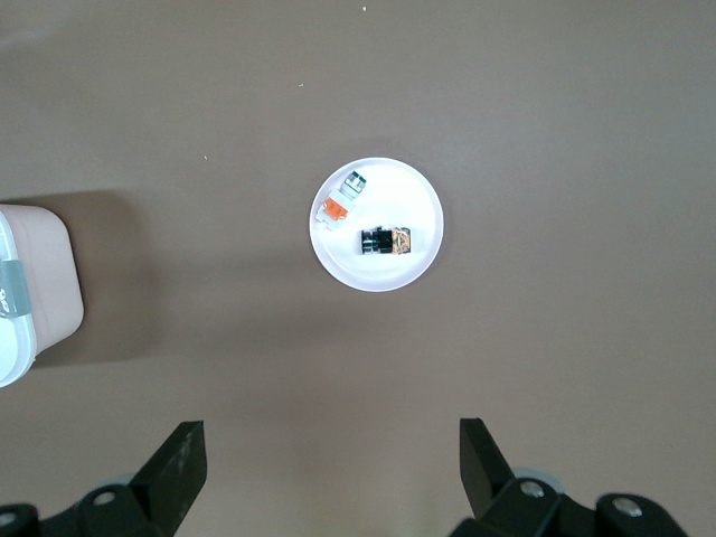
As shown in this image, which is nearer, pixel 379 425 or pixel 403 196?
pixel 403 196

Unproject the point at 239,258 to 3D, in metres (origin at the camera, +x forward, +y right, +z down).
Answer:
(0.632, -0.176, -0.016)

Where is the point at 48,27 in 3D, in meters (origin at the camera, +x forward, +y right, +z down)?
(0.590, -0.428, -0.334)

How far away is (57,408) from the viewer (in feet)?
2.242

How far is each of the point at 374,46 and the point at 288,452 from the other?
610 mm

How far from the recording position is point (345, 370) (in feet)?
2.142

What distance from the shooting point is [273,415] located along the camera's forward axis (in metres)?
0.670

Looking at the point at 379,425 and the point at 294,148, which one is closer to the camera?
the point at 294,148

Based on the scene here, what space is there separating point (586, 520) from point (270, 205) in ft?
1.867

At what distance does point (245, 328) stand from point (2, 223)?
0.319 metres

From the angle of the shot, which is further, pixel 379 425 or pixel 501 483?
pixel 379 425

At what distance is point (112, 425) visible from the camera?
0.685 meters

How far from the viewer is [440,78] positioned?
0.580m

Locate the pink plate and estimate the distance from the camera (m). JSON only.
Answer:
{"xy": [420, 252], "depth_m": 0.614}

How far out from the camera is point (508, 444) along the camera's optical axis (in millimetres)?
661

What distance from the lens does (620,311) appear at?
0.621 meters

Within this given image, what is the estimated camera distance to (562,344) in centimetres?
63.2

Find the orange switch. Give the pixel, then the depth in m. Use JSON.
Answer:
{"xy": [386, 241], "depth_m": 0.605}

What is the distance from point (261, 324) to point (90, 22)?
1.572 feet
